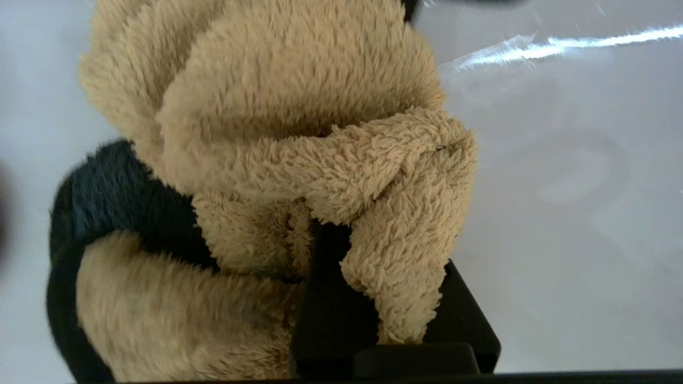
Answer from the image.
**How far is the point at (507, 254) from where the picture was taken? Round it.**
The depth is 13 cm.

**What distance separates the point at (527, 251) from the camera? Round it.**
Its depth is about 13 cm.

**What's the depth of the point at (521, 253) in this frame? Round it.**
Its depth is about 13 cm.

